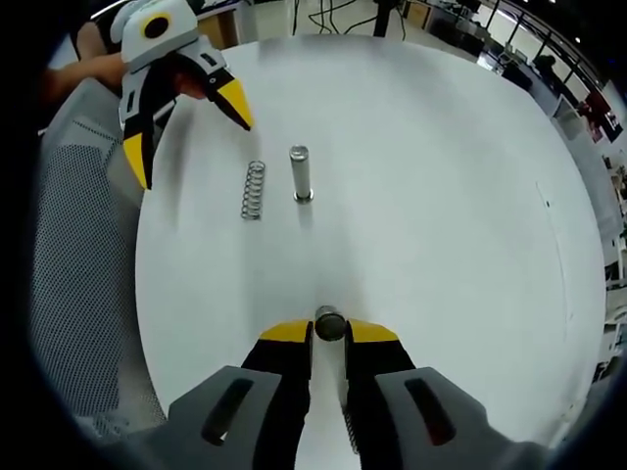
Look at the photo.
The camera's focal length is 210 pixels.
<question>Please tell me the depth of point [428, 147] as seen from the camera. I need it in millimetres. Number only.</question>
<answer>199</answer>
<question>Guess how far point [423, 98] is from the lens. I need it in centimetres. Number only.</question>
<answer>23.5</answer>
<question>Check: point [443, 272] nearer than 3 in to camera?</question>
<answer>No.</answer>
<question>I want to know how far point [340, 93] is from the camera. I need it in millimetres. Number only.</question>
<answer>226</answer>
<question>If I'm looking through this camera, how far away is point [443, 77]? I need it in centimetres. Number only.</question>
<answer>27.3</answer>
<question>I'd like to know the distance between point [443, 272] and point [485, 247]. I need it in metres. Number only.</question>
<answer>0.065</answer>
